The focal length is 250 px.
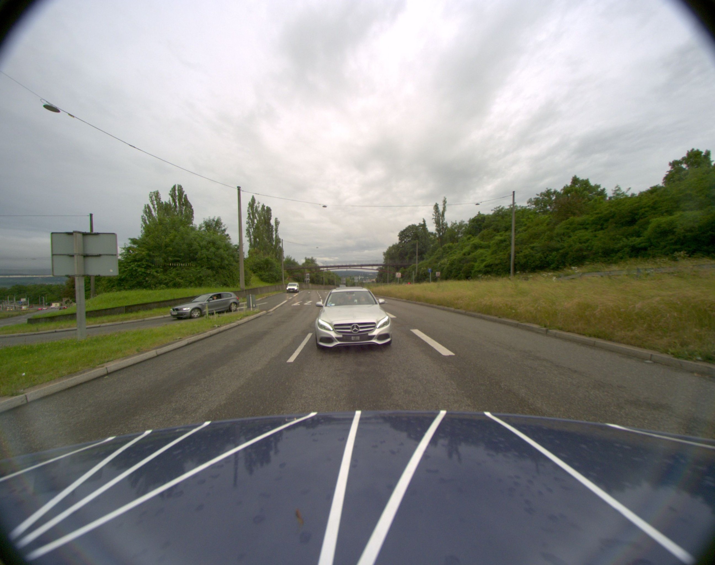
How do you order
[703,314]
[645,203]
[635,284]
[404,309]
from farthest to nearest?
[645,203]
[404,309]
[635,284]
[703,314]

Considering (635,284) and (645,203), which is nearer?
(635,284)

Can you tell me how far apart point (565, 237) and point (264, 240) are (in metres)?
68.5

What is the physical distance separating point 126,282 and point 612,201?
55074mm

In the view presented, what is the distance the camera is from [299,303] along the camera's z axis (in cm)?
2253

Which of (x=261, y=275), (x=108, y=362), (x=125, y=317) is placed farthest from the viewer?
(x=261, y=275)

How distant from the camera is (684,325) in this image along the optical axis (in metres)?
4.92

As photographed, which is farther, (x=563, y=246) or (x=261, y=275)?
(x=261, y=275)

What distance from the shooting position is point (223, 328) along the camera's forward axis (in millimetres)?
9442

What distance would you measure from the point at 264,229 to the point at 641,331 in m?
76.1

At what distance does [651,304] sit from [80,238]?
54.2ft

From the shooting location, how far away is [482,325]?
29.9 feet

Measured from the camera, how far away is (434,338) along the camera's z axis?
729 cm

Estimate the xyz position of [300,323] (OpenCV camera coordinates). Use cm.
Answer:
(-258, 168, 1112)

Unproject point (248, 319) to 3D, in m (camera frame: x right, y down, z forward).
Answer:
(-5.26, 1.62, 11.94)

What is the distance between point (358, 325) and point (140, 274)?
2902 centimetres

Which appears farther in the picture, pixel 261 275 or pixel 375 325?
pixel 261 275

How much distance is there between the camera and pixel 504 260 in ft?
116

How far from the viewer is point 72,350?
6557mm

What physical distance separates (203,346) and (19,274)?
75307 millimetres

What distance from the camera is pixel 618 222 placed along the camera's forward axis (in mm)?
24174

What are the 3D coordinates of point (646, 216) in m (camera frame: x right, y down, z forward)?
(24.65, -5.87, 21.54)

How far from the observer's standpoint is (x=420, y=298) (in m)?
18.2
